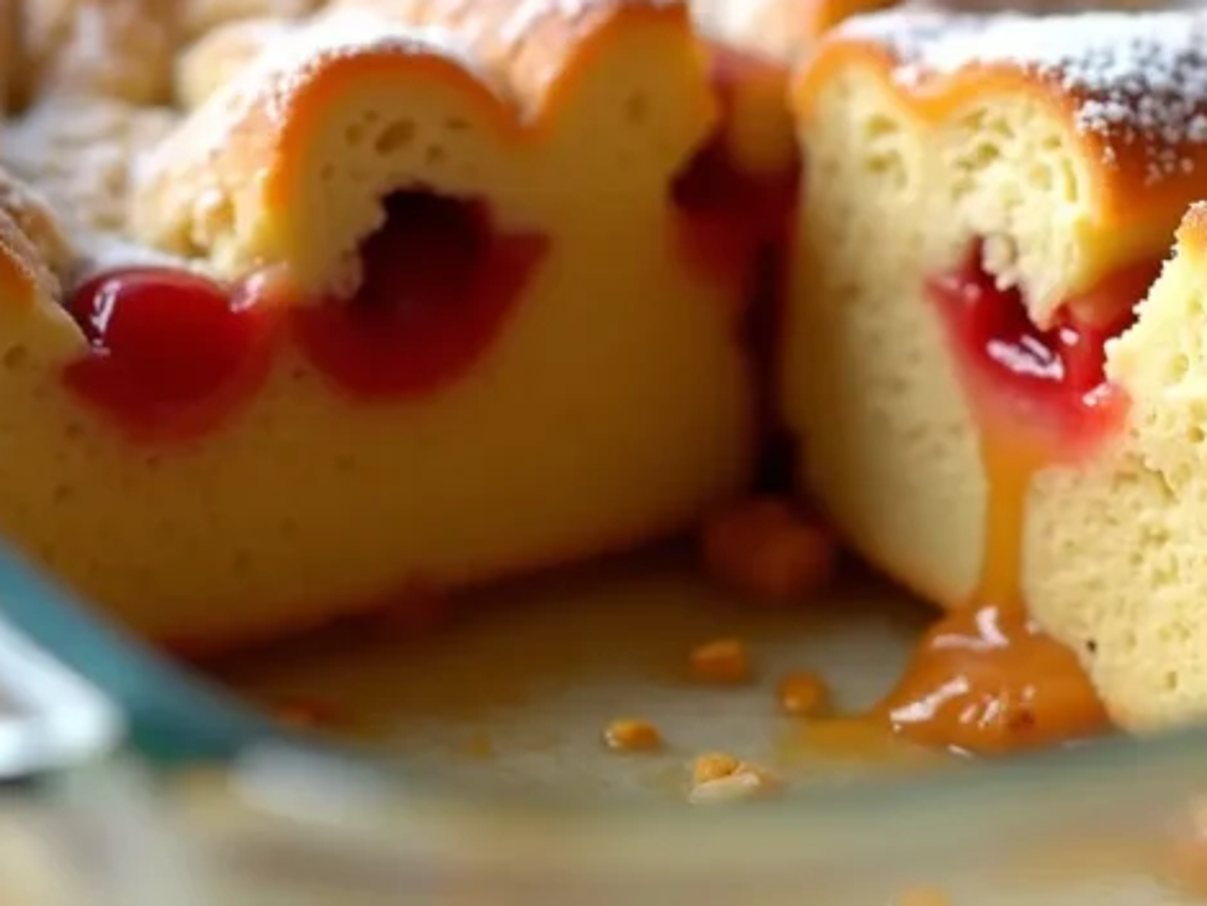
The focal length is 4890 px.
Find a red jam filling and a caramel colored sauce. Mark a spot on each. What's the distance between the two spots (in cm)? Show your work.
Red jam filling: at (418, 297), depth ≈ 37.6 cm
Caramel colored sauce: at (997, 644), depth ≈ 37.3 cm
Difference across the image ≈ 5.1 cm
Depth difference = 37.6 − 37.3 = 0.3 cm
Distance = √(difference across the image² + depth difference²) = √(5.1² + 0.3²) = 5.1 cm
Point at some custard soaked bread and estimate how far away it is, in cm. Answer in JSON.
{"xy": [225, 232], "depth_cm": 36.6}
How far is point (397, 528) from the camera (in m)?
0.381
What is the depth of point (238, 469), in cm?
37.2
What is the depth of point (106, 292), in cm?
36.0
